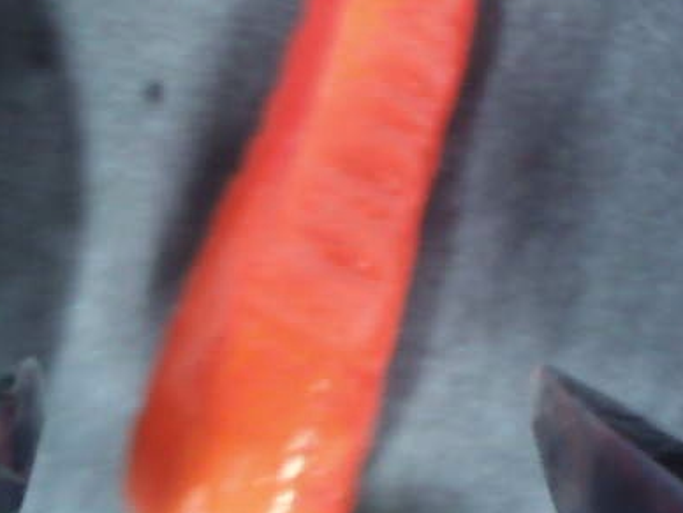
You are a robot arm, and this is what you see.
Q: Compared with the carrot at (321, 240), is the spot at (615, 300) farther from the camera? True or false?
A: True
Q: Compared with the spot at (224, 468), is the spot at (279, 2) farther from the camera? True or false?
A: True
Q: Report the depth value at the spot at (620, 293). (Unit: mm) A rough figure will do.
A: 148 millimeters
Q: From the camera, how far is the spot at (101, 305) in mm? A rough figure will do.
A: 157 millimeters
